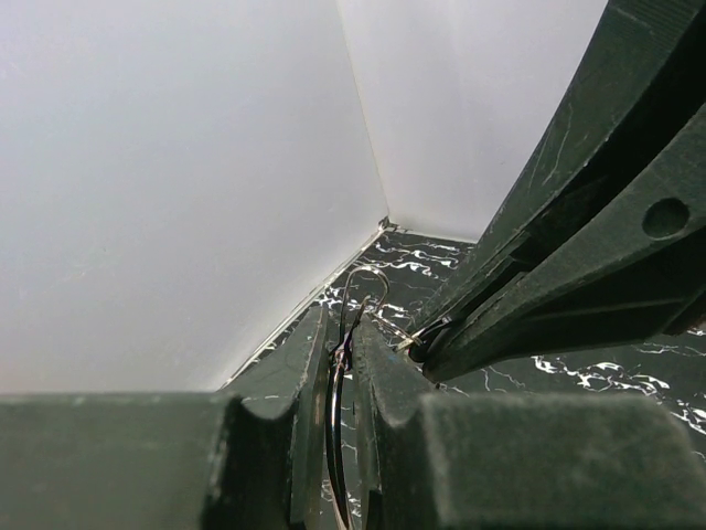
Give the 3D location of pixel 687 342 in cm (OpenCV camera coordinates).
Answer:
(44.1, 9.6, 54.9)

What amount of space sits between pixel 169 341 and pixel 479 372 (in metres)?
0.476

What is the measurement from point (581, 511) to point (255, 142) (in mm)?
775

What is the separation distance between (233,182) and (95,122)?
0.224 m

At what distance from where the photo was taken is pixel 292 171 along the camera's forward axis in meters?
0.820

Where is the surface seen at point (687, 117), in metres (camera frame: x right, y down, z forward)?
(0.085, -0.037, 0.106)

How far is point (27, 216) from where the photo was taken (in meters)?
0.528

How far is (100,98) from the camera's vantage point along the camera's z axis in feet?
1.844

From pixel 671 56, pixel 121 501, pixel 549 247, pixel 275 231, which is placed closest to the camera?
pixel 121 501

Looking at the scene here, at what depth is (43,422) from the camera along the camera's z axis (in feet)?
0.106

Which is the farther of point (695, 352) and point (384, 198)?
point (384, 198)

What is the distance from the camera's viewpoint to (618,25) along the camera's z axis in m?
0.102

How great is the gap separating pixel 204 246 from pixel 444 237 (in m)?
0.481

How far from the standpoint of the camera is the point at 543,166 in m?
0.118

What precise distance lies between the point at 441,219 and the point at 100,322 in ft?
2.225

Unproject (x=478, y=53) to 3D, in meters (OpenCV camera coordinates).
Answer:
(0.212, -0.340, 0.681)

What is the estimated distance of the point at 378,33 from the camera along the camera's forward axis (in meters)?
0.779

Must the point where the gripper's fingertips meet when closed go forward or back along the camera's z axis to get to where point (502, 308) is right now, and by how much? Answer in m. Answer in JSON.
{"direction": "back", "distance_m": 0.027}

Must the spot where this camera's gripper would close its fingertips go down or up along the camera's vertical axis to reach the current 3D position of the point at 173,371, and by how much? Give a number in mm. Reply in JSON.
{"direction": "down", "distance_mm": 149}

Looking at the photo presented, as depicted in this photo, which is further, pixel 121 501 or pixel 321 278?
pixel 321 278

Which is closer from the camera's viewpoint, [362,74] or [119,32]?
[119,32]

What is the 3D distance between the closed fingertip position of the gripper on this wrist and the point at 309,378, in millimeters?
62

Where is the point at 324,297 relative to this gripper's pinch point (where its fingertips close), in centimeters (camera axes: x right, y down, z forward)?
(-3.8, 4.0, 71.2)

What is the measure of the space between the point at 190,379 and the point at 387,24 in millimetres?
701

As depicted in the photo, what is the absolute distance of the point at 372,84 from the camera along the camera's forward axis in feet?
2.813

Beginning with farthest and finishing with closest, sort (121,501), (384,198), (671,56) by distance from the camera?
(384,198) > (671,56) > (121,501)

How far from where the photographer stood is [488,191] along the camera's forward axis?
0.826 metres
